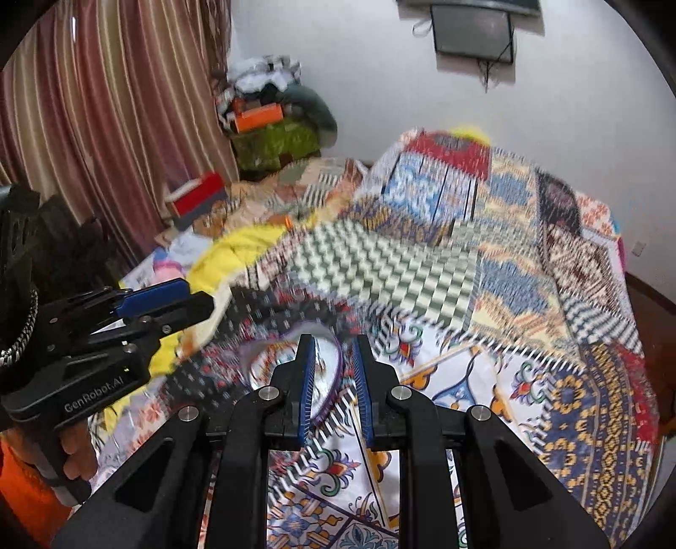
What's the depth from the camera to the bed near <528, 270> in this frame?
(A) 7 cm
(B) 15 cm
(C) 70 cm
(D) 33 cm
D
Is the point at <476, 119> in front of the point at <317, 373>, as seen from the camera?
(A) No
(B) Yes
A
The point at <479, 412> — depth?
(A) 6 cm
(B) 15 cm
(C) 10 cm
A
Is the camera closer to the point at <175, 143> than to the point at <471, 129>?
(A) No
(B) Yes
A
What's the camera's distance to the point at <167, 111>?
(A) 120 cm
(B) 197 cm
A
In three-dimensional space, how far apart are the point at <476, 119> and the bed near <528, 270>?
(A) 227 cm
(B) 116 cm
B
